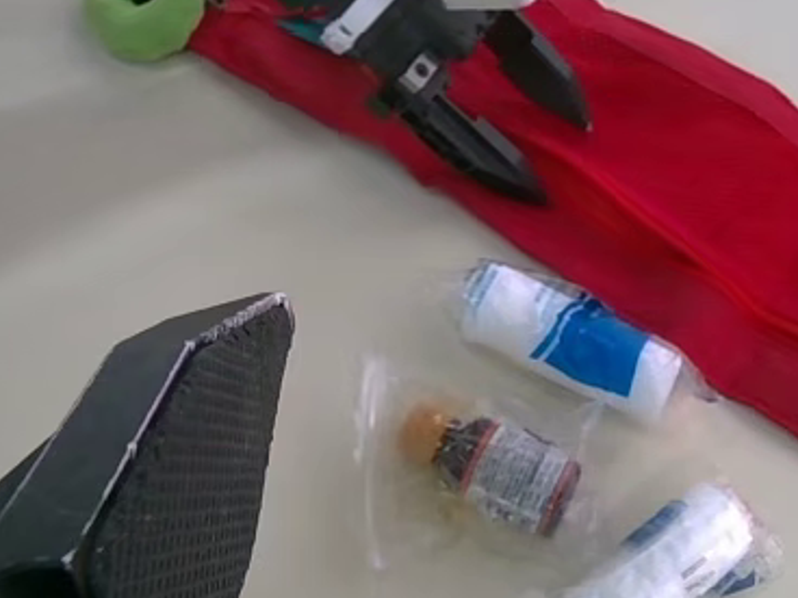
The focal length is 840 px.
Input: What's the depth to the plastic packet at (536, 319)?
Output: 0.311m
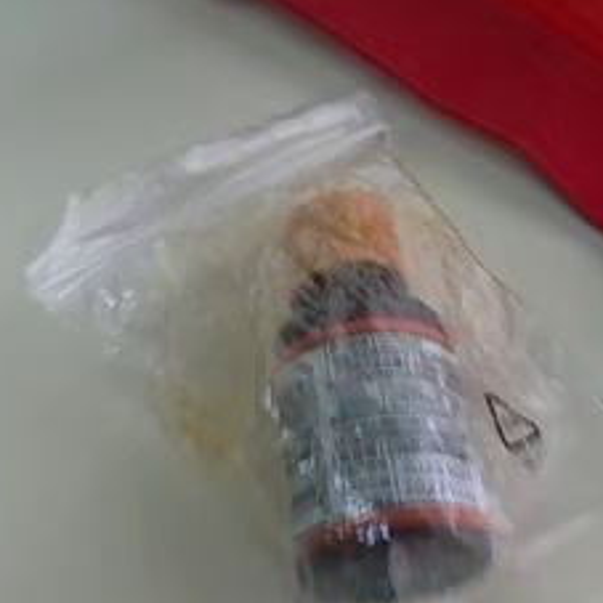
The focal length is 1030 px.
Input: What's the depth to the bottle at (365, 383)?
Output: 0.152m
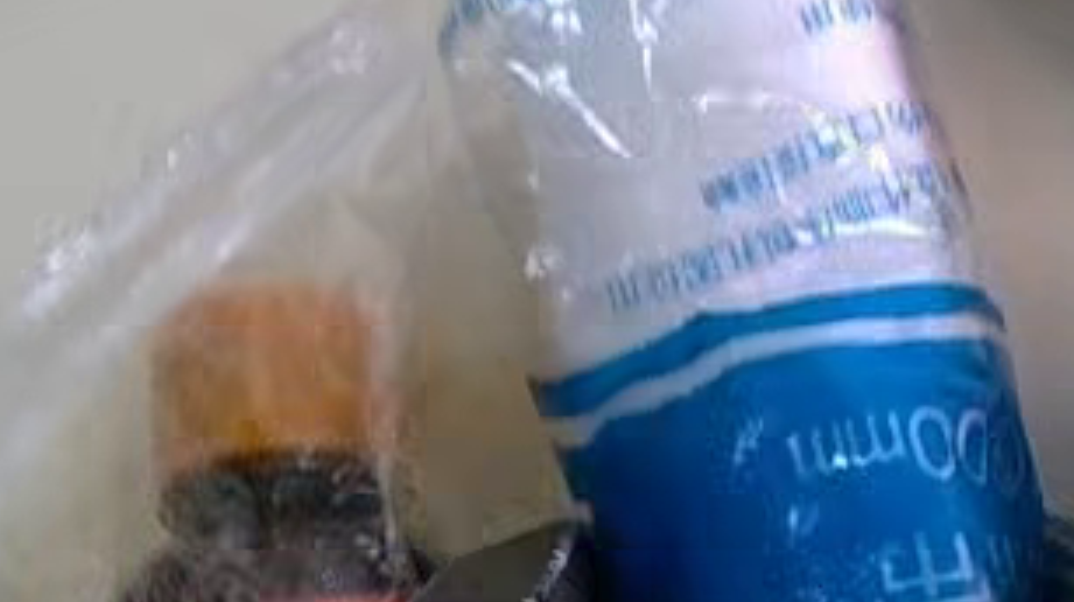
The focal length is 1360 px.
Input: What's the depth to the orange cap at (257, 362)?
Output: 0.108m
